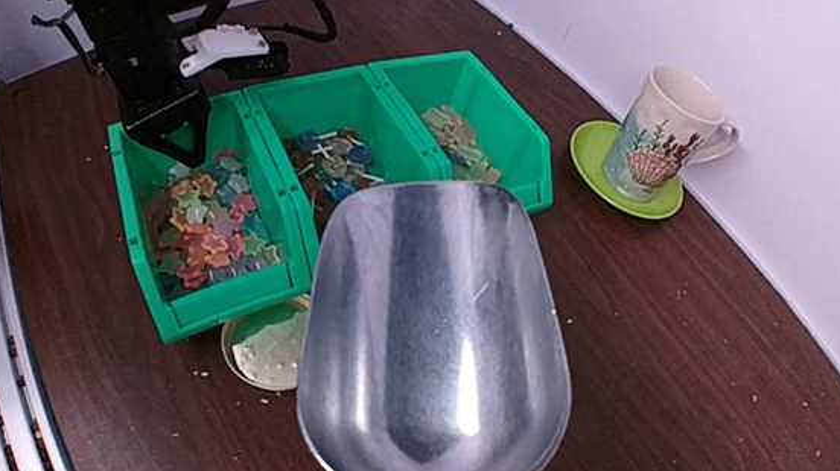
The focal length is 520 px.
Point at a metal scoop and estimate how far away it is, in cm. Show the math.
Position in the image: (435, 394)
Endpoints: (299, 405), (569, 405)
Span in the image = 569 - 299 = 270 px
True span ≈ 5.5 cm
Distance = focal length × true span / span in the image = 520 × 5.5 / 270 = 10.6 cm
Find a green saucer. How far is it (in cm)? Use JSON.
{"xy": [594, 137], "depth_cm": 58.8}
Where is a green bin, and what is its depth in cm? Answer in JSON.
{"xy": [184, 319], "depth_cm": 33.3}
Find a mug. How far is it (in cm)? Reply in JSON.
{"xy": [679, 125], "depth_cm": 45.0}
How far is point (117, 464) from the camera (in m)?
0.302
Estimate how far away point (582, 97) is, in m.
0.654
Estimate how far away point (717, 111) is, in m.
0.461
